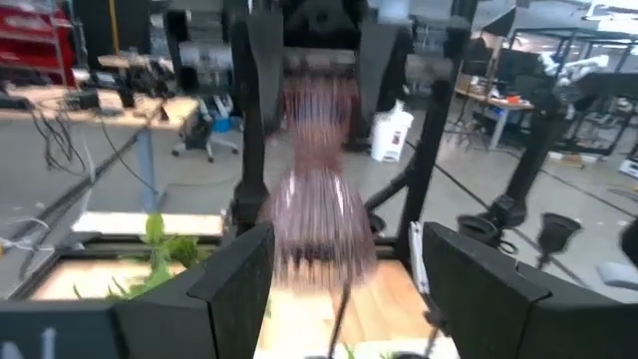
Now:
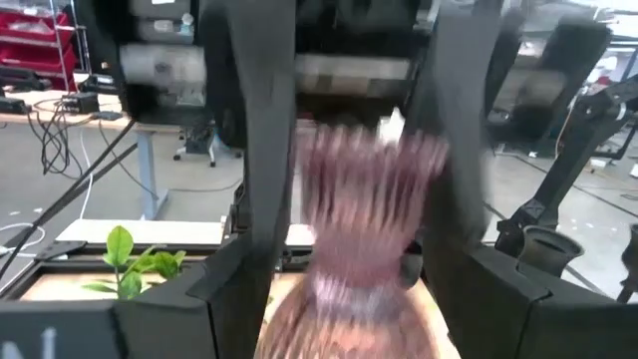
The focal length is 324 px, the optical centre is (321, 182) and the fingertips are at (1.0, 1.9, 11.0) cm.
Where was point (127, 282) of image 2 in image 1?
[159, 262]
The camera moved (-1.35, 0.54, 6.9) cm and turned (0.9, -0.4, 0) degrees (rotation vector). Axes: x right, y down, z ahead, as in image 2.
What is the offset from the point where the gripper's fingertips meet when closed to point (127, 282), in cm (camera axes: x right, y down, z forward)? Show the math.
Match in image 1: (159, 262)
Lens distortion: small
Corrected for the turn = (159, 262) rotated by (-0.9, 0.4, 0) degrees = (161, 267)
Disparity in x = 161 − 127 = 34 px
Pixels from centre = 161 − 321 = -160 px
Depth = (focal length × move right − pixels from centre × move ahead) ÷ disparity = (324 × (-1.35) − (-160) × 6.9) ÷ 34 = (-437.4 − (-1104)) ÷ 34 = 666.6 ÷ 34 = 19.6 cm
Right of the camera ≈ -12.0 cm
Down from the camera ≈ 6.1 cm
From the fingertips = (right, down, depth) − fingertips = (-12.0, 6.1, 19.6) − (1.0, 1.9, 11.0) = (-13.0, 4.2, 8.6) cm
Between the fingers? no
